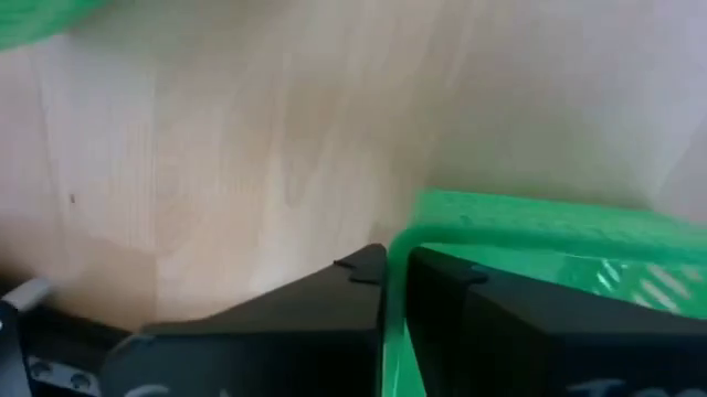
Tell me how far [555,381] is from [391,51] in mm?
110

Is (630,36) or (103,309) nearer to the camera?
(630,36)

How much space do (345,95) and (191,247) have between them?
0.391 feet

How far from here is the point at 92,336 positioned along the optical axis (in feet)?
0.626

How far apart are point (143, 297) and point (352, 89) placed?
0.180 meters

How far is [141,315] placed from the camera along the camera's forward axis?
0.713ft

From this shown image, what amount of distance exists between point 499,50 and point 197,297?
7.62 inches

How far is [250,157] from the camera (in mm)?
155

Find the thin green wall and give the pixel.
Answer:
(530, 221)

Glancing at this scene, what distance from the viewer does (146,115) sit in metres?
0.161

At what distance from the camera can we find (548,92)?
0.114 m

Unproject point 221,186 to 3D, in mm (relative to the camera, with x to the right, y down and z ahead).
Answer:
(-63, -7, 167)

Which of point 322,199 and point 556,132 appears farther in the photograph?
point 322,199

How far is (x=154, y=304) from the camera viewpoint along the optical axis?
0.699 ft

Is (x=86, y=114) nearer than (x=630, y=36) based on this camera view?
No

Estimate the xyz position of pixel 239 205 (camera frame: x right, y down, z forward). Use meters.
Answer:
(-0.055, 0.001, 0.169)

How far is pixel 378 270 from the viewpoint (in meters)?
0.075

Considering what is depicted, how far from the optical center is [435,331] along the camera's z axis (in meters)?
0.065
